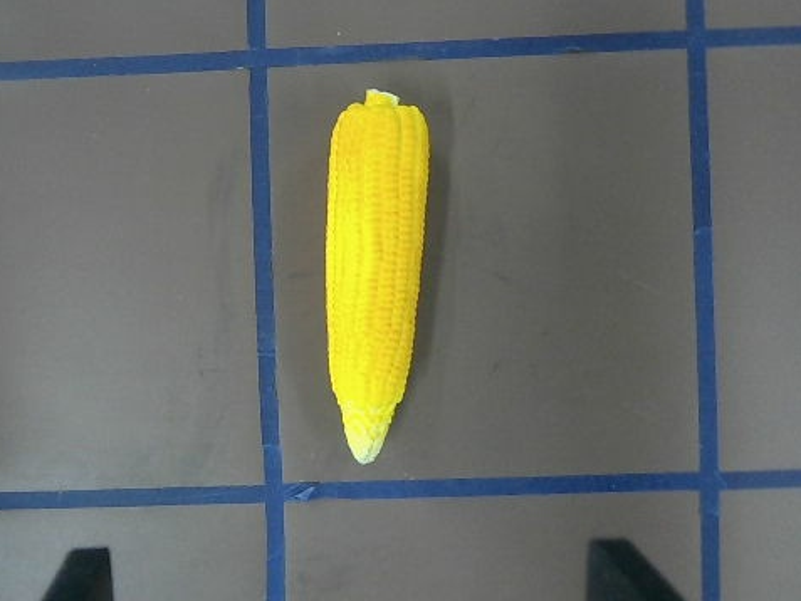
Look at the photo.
lateral correction for the corn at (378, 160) ... right
the corn ahead of fingertips along the approach axis ... 22.4 centimetres
Aim at the corn image vertical direction ... up
